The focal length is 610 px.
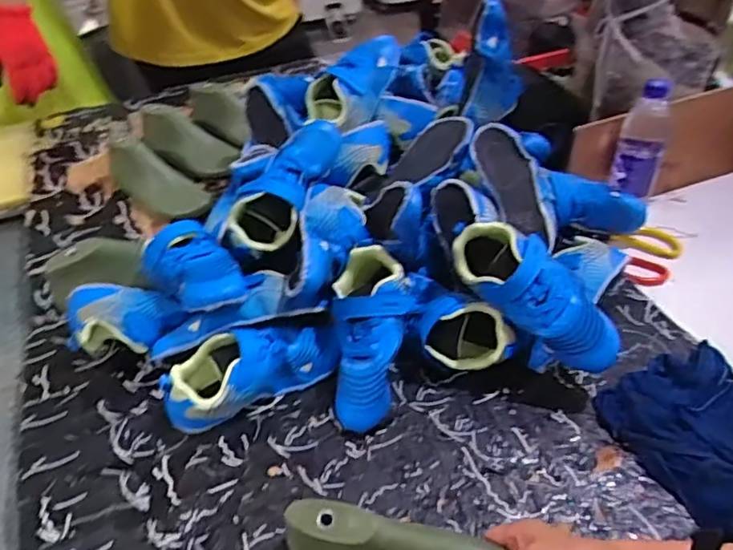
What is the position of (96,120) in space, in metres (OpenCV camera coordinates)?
(-0.519, -0.297, 1.180)

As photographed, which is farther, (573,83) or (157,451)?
(573,83)

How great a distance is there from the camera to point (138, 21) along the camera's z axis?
1.223 m

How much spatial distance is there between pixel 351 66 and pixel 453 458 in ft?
2.009

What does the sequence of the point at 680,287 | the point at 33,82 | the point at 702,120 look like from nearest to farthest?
the point at 680,287
the point at 702,120
the point at 33,82

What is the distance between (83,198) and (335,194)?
0.488 m

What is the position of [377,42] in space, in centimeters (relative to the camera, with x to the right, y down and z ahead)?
(1.7, -36.7, 97.0)

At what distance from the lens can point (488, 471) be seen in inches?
25.43

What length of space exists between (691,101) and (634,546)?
755 millimetres

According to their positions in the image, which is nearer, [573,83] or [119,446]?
[119,446]

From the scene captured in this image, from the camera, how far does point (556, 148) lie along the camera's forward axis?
95.7 centimetres

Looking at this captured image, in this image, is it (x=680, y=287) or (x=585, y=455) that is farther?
(x=680, y=287)

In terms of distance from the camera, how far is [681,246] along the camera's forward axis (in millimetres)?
943

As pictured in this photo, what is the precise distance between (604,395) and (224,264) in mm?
462

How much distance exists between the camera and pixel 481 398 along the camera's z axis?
715 mm

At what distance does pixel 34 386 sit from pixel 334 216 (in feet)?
1.368

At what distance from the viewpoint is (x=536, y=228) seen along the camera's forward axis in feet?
2.699

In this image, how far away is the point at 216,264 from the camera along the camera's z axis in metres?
0.702

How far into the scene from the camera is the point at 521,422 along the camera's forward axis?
69.3 cm

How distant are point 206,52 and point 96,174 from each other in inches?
16.06

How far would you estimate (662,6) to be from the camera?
0.901 meters

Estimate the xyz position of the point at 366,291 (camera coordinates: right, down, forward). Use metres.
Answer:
(0.000, 0.018, 0.688)

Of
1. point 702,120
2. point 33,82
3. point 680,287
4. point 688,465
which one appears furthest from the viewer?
point 33,82
